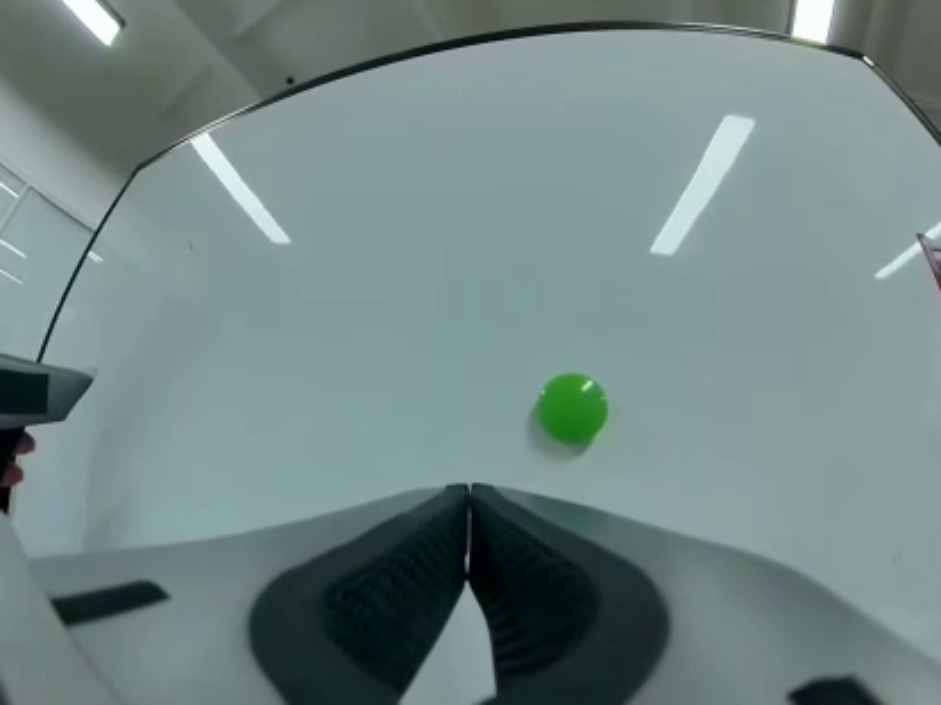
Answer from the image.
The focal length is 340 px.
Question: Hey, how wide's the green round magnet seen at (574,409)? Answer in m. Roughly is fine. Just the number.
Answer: 0.03

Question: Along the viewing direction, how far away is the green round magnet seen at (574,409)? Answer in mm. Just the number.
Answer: 145

